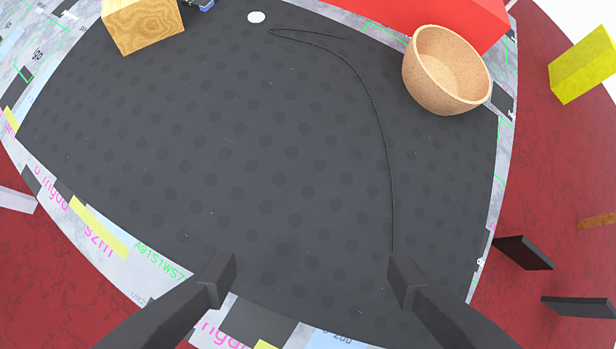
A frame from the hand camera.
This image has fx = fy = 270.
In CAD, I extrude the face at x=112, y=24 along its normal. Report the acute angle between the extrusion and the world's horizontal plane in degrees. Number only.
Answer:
0
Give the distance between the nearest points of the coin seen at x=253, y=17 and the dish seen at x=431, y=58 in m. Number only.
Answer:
0.177
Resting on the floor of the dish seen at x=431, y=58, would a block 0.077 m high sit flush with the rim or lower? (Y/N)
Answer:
N
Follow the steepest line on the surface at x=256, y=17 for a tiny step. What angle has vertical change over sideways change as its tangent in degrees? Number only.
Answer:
0
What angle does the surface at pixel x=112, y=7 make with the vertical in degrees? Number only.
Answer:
90
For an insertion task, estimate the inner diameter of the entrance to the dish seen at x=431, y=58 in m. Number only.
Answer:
0.109
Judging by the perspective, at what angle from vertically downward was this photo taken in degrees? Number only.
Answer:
18
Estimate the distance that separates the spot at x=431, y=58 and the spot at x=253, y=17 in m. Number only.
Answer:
0.243
